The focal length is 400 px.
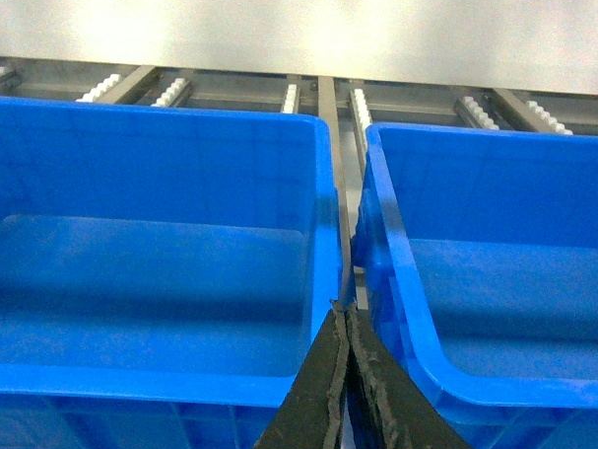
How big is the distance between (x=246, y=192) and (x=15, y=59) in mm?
935

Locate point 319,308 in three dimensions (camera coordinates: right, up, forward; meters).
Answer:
(0.012, -0.049, 0.229)

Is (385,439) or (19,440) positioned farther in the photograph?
(19,440)

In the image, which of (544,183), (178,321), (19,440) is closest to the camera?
(19,440)

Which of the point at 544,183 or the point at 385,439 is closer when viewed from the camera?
the point at 385,439

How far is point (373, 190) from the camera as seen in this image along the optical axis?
34.8cm

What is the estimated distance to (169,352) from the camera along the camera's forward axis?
15.17 inches

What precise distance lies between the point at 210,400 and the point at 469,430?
14.7cm

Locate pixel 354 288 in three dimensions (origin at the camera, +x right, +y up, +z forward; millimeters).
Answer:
(63, -74, 447)

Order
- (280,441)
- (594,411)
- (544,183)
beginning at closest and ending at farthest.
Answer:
(280,441), (594,411), (544,183)

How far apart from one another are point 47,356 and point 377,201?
1.123 feet

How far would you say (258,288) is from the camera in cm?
44.8

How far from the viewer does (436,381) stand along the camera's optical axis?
7.59 inches

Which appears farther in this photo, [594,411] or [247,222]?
[247,222]

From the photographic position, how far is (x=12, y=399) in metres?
0.195

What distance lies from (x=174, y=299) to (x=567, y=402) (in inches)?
14.38

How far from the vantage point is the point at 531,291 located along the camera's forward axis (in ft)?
1.526

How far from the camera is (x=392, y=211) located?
1.018 feet

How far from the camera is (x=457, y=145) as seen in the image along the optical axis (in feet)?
1.434

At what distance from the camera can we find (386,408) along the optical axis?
0.219ft

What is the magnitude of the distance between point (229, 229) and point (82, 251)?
178 millimetres

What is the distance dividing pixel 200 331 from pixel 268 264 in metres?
0.112

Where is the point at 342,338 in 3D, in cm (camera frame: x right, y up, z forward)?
(0.9, -2.5, 8.4)
